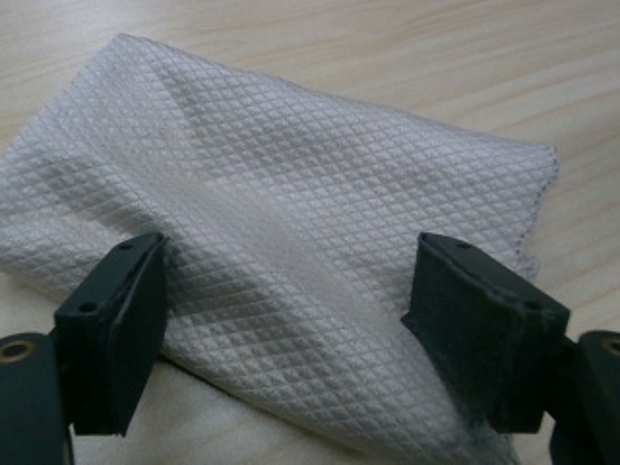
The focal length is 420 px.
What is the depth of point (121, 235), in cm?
9.5
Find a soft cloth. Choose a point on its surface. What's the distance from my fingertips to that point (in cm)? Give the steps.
Where the fingertips would meet: pixel (292, 261), depth ≈ 11.4 cm
Soft cloth: pixel (293, 181), depth ≈ 11.0 cm
Forward = object depth - fingertip depth = 11.0 - 11.4 = -0.4 cm
Right of the fingertips ≈ 0.0 cm
Down from the fingertips ≈ -2.1 cm
Straight-line distance = √(forward² + right² + down²) = √((-0.4)² + 0.0² + (-2.1)²) = 2.1 cm
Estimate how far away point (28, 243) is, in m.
0.092
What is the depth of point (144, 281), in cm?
7.6
